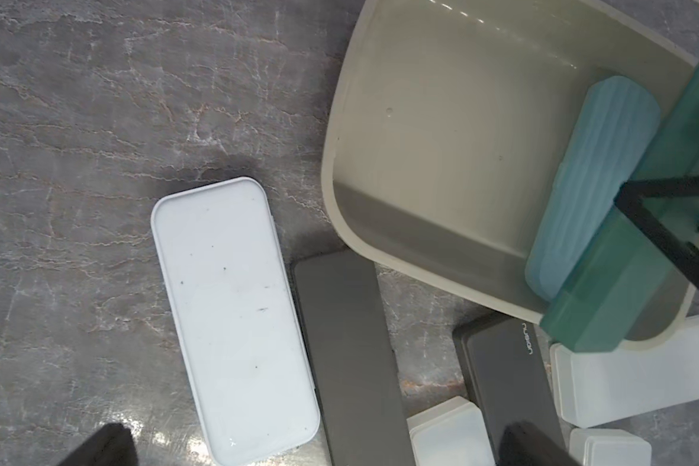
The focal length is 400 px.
To center on the shallow beige-grey plastic storage box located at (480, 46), the arm must translate right.
The approach depth from the fingertips to the shallow beige-grey plastic storage box is about 35cm.
